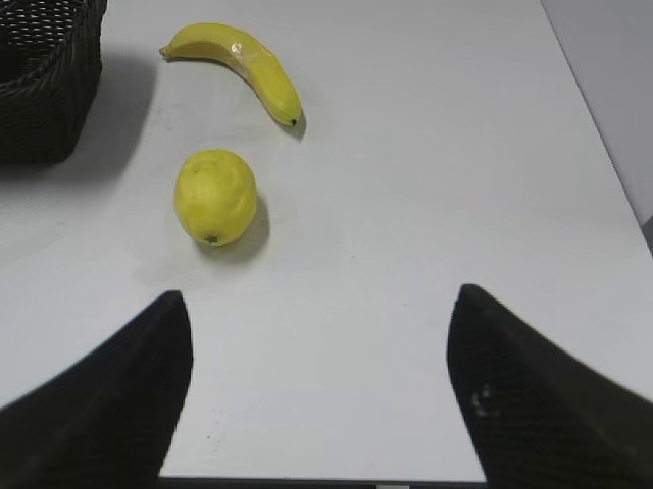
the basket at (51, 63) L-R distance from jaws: left 19.8 centimeters
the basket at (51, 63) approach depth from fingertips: 30.1 centimeters
